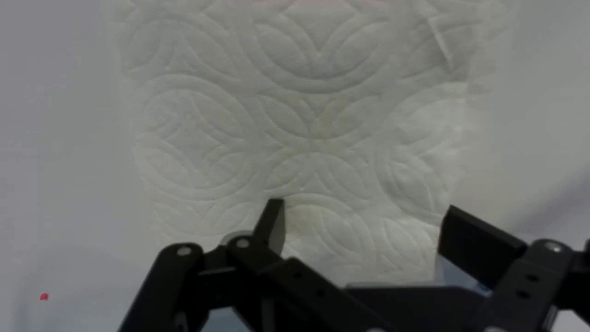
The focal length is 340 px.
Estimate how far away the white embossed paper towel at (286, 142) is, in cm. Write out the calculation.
True span ≈ 14.3 cm
Edge pixels: (134, 142), (462, 142)
Apparent span = 462 - 134 = 328 px
Depth = focal length × true span / apparent span = 340 × 14.3 / 328 = 14.8 cm
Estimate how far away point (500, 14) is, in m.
0.121
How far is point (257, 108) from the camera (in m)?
0.142
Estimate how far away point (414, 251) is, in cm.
15.9
